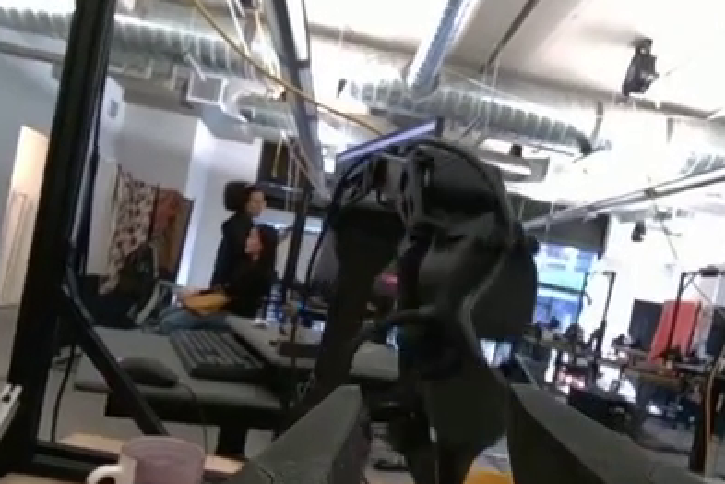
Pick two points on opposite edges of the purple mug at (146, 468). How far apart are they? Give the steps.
Actual span ~ 9.9 cm
Edge pixels: (100, 466), (201, 472)
Span in the image = sqrt((201 - 100)**2 + (472 - 466)**2) = 101 px
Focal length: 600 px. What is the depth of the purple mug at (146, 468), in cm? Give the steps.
Depth = focal length * actual span / span in the image = 600 * 9.9 / 101 = 58.8 cm
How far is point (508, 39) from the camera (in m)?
3.982
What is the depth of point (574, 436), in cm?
8.1
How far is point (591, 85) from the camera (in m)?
4.349
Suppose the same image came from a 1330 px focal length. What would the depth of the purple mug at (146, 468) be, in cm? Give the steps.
Depth = focal length * actual span / span in the image = 1330 * 9.9 / 101 = 130.4 cm
